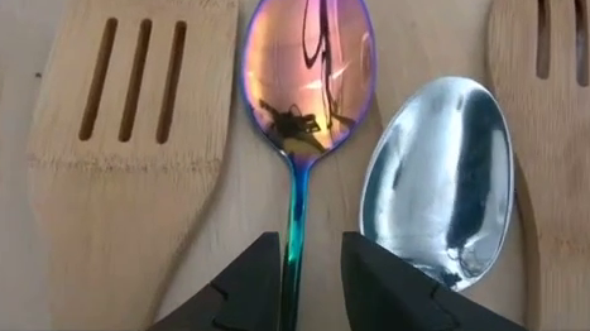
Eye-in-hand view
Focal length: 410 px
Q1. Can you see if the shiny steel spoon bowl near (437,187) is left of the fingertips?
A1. No

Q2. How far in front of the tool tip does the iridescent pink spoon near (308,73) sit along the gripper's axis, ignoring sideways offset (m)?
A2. About 0.029 m, forward only.

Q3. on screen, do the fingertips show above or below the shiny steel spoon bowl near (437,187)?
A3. The fingertips appear below the shiny steel spoon bowl near (437,187) in the picture.

